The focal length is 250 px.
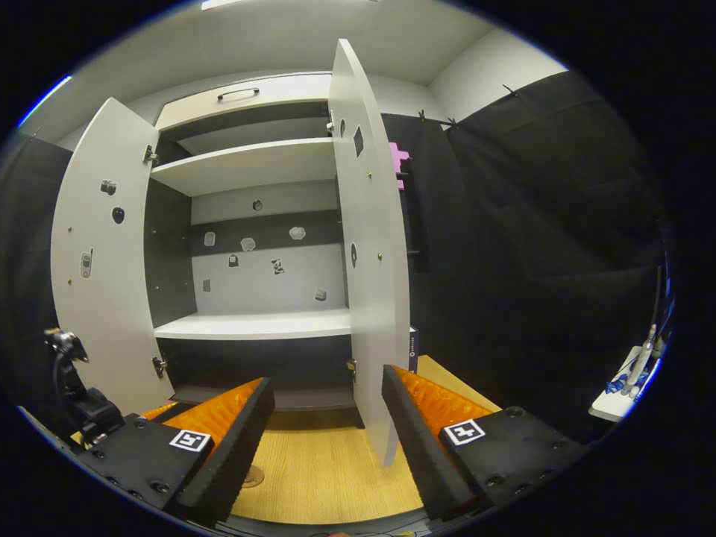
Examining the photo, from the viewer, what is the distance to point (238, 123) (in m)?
0.486

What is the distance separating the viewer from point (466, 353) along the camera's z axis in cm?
103.9

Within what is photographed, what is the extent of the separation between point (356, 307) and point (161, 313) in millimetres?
515

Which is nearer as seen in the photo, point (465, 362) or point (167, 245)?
point (167, 245)

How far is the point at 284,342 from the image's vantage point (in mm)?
770

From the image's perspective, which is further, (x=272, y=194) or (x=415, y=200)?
(x=415, y=200)

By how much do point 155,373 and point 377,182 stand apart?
64.2 cm

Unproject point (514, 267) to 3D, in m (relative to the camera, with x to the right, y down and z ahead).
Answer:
(0.685, -0.010, 0.876)

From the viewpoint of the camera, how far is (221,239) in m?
0.688

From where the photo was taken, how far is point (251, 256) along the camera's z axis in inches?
28.26

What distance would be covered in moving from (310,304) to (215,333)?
0.361 metres

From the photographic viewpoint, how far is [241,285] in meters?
0.712

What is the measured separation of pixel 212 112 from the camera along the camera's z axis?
397 mm

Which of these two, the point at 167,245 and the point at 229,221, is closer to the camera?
the point at 167,245

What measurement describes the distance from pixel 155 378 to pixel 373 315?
1.782 ft

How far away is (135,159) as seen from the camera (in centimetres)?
30.3

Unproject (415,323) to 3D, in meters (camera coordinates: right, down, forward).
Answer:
(0.256, 0.269, 1.006)
